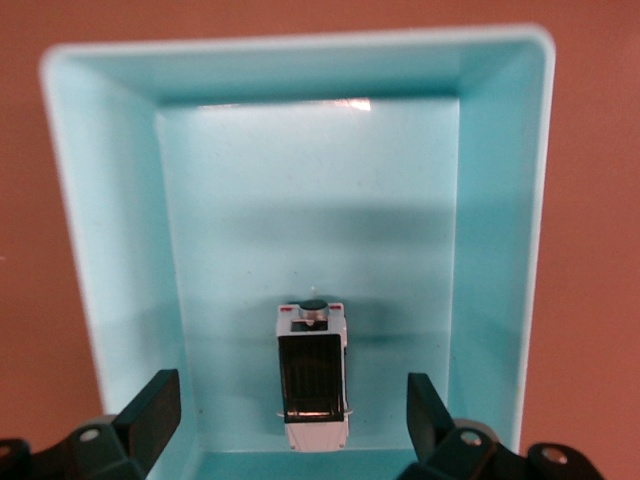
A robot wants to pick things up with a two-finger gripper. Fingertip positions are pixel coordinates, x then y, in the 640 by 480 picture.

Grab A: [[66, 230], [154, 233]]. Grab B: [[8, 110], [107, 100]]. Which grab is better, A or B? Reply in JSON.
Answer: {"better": "A", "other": "off_balance"}

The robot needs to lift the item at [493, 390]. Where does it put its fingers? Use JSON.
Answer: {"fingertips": [[320, 10], [324, 107]]}

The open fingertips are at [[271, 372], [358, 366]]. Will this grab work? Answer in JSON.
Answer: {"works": true}

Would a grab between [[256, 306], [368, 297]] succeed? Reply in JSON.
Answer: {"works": false, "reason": "slips"}

